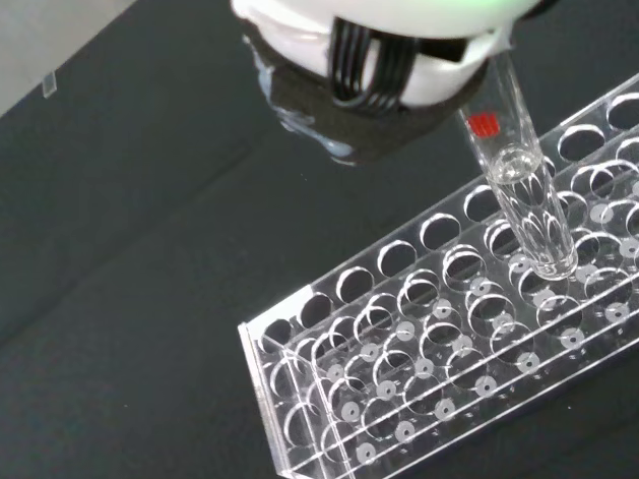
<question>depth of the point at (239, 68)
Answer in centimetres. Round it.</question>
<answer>Around 55 centimeters.</answer>
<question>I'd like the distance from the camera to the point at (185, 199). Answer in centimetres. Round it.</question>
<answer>Around 50 centimeters.</answer>
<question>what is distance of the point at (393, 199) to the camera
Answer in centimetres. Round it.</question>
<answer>Around 40 centimeters.</answer>
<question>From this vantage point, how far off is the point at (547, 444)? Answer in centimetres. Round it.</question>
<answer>Around 29 centimeters.</answer>
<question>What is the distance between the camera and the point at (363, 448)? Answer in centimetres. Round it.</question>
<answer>Around 32 centimeters.</answer>
